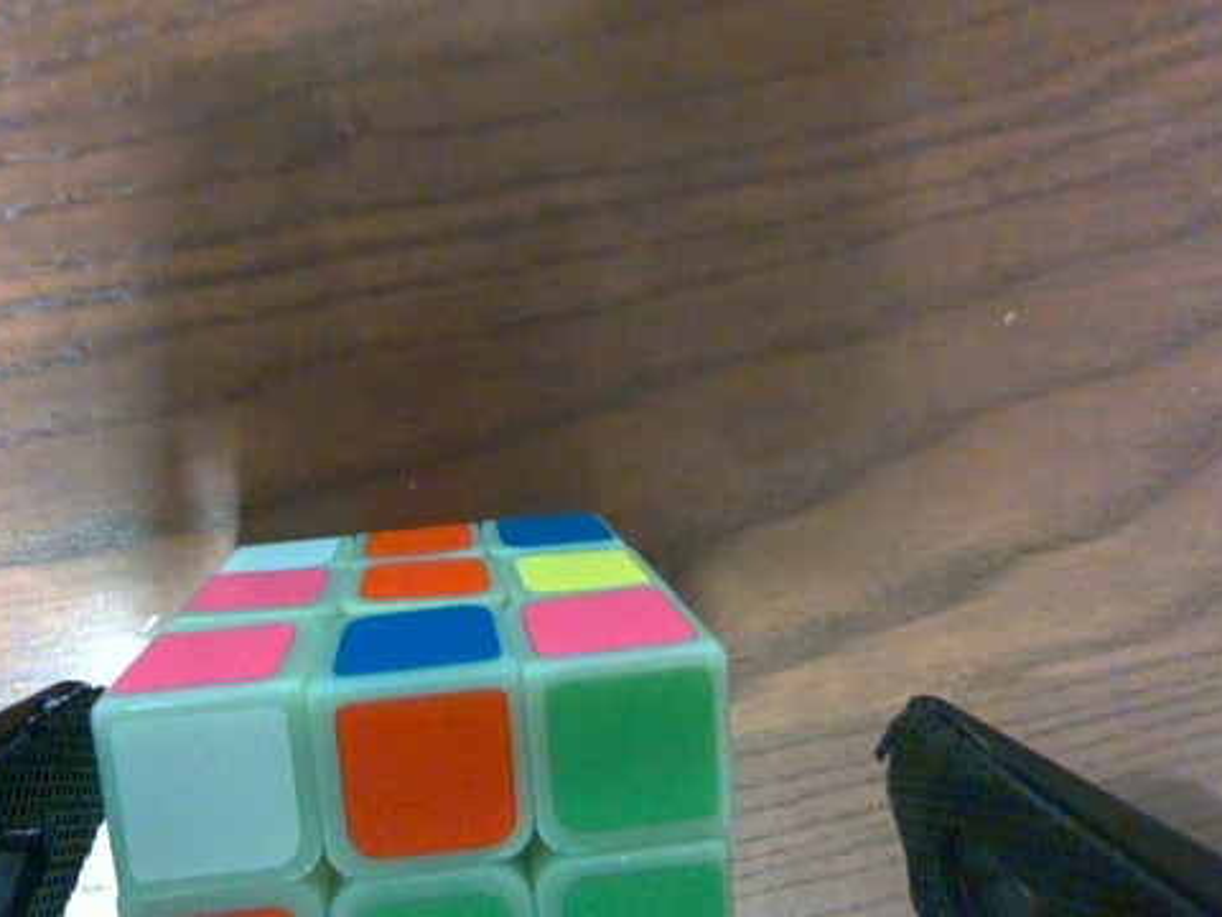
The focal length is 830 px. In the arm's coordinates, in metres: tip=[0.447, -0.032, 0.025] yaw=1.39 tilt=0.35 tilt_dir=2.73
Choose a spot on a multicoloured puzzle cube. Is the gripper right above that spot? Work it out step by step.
Multicoloured puzzle cube: at (411, 729)
Spot straight below the gripper: (489, 758)
Offset right in the picture ≈ -0.009 m
Offset up in the picture ≈ 0.014 m
Picture right, in the arm's axes = (cos(yaw), sin(yaw)) = (cos(1.39), sin(1.39)) = (0.180, 0.984)
Picture up, in the arm's axes = (-sin(yaw), cos(yaw)) = (-0.984, 0.180)
Move = offset right * picture right + offset up * picture up = -0.009 * (0.180, 0.984) + 0.014 * (-0.984, 0.180) = (-0.015, -0.006) m
Goal = tip + move = (0.447, -0.032) + (-0.015, -0.006) = (0.432, -0.038) m
Length of the move = sqrt((-0.015)^2 + (-0.006)^2) = 0.016 m
Lined up (within 0.02 m)? 0.016 < 0.02, so yes
